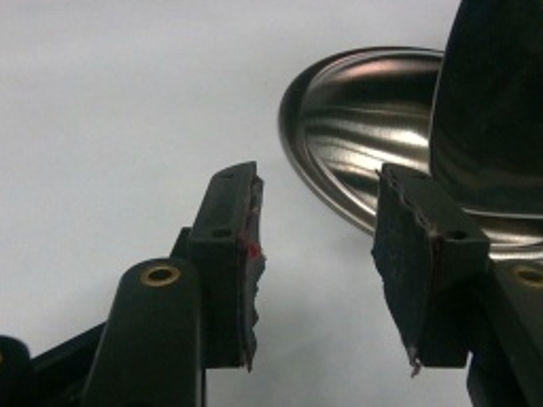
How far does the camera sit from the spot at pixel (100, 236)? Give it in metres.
The camera is 0.152 metres from the spot at pixel (100, 236).
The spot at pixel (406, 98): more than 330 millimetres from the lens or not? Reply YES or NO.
NO
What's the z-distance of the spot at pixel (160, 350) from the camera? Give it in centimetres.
About 5.5 centimetres.
